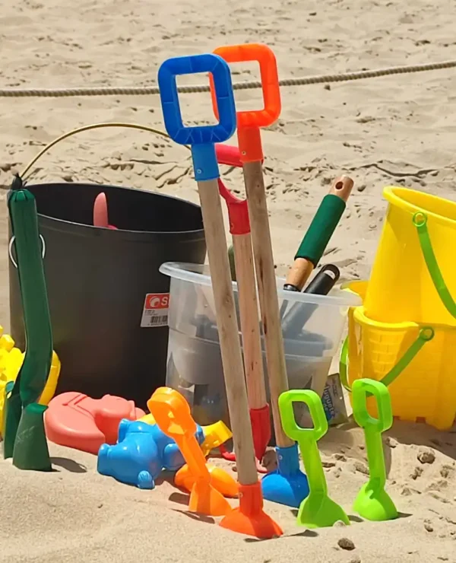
Along the camera's viewing axis, the black bucket at (109, 284) is 2.02 m out.
Along the camera's viewing axis, the clear plastic tub is 2.01 m out.
Along the camera's viewing axis, the wooden-handled tool at (219, 271) is 1.61 m out.
